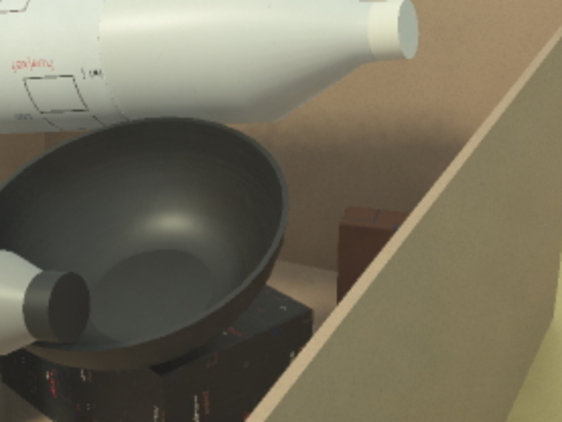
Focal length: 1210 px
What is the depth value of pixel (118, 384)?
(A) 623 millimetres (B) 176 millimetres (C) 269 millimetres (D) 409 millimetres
(A) 623 millimetres
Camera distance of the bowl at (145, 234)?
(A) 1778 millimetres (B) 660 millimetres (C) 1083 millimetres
(B) 660 millimetres
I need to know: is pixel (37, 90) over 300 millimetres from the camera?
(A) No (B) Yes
(B) Yes
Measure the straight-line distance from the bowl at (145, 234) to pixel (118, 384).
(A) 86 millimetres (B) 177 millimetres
(A) 86 millimetres
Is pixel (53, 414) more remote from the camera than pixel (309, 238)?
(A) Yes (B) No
(B) No
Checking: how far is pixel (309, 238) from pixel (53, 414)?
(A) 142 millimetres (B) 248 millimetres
(B) 248 millimetres
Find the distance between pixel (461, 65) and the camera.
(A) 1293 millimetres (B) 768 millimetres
(B) 768 millimetres
